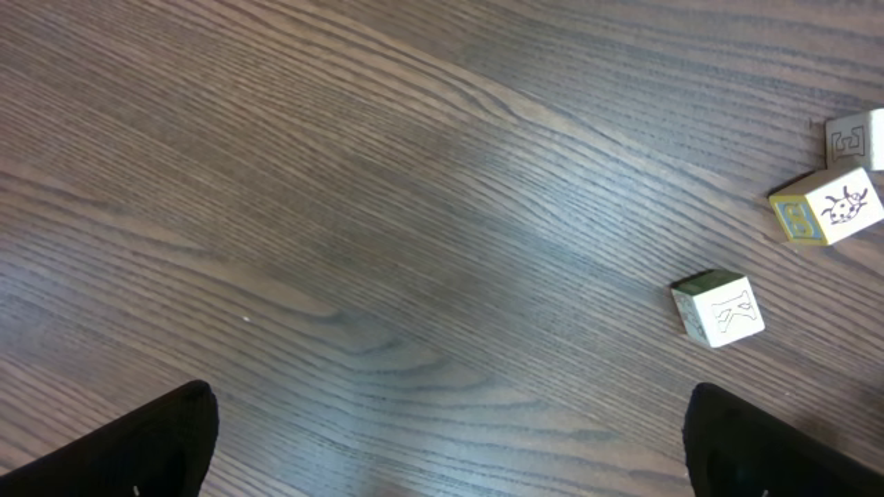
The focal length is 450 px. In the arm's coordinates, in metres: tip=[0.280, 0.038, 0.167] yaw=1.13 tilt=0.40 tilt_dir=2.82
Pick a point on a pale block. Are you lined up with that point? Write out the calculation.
Pale block: at (854, 131)
Spot straight below the gripper: (456, 288)
Offset right in the image ≈ 0.206 m
Offset up in the image ≈ 0.088 m
Image right, in the arm's axes = (cos(yaw), sin(yaw)) = (cos(1.13), sin(1.13)) = (0.427, 0.904)
Image up, in the arm's axes = (-sin(yaw), cos(yaw)) = (-0.904, 0.427)
Move = offset right · image right + offset up · image up = 0.206 · (0.427, 0.904) + 0.088 · (-0.904, 0.427) = (0.008, 0.224) m
New position = tip + move = (0.280, 0.038) + (0.008, 0.224) = (0.288, 0.262) m
Length of the move = √(0.008² + 0.224²) = 0.224 m
Lined up (within 0.02 m)? 0.224 ≥ 0.02, so no
